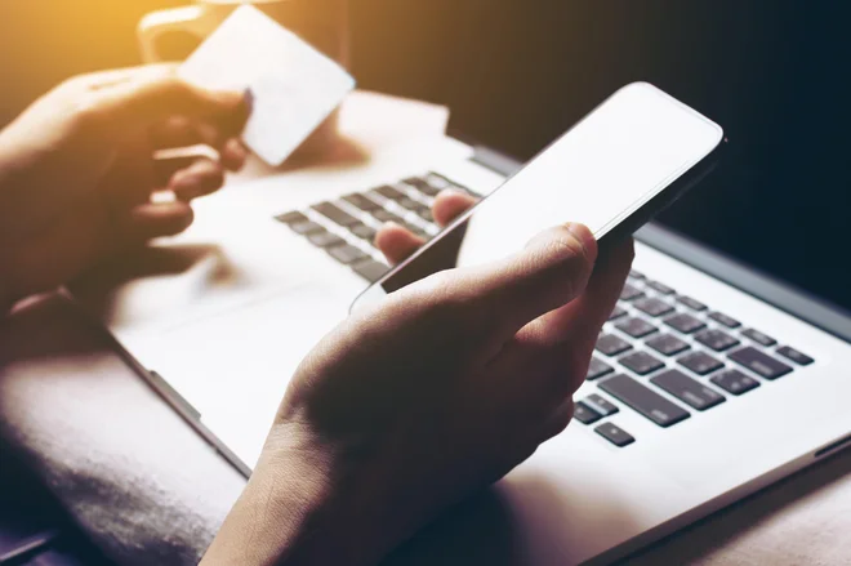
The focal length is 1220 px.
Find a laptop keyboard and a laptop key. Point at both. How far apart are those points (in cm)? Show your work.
Laptop keyboard: at (631, 347), depth ≈ 49.4 cm
Laptop key: at (644, 400), depth ≈ 46.1 cm
Offset in the image plane ≈ 1.8 cm
Depth offset = 49.4 - 46.1 = 3.3 cm
Total distance = √(offset in the image plane² + depth offset²) = √(1.8² + 3.3²) = 3.8 cm
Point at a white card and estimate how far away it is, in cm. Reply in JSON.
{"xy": [270, 80], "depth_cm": 66.5}
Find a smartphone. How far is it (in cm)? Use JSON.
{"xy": [579, 183], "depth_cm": 45.6}
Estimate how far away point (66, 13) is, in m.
0.846
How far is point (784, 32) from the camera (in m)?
0.537
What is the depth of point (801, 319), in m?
0.531
